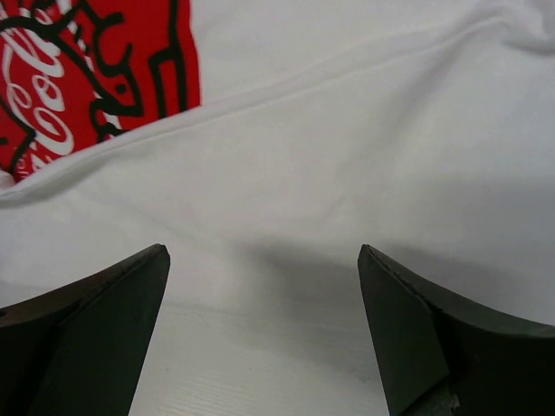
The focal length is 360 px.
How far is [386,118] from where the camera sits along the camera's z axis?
0.554 ft

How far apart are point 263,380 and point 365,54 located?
203mm

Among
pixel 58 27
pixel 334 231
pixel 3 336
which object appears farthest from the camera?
pixel 58 27

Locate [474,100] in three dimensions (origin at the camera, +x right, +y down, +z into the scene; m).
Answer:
(0.085, -0.046, 0.152)

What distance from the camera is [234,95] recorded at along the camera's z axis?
200mm

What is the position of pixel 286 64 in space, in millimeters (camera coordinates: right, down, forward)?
(5, -74, 184)

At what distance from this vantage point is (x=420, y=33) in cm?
15.6

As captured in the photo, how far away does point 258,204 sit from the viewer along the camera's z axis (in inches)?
8.13

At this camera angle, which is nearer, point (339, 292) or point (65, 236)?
point (339, 292)

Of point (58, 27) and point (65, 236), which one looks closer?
point (58, 27)

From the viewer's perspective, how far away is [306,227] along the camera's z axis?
19.7 cm

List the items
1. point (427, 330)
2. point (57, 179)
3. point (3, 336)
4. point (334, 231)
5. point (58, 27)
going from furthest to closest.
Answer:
point (57, 179)
point (58, 27)
point (334, 231)
point (427, 330)
point (3, 336)

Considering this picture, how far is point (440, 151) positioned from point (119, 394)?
0.157 meters

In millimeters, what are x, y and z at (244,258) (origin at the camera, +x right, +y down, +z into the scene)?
(-20, 31, 217)

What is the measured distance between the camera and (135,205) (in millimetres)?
248

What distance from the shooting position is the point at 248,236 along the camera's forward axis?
0.701 feet

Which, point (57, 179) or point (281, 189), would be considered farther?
point (57, 179)

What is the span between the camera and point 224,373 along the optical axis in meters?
0.244

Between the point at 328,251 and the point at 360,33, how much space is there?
110mm

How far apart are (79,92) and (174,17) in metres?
0.096

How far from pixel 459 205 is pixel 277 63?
4.51 inches

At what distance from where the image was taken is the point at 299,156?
7.51 inches

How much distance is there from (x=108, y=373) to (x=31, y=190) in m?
0.263
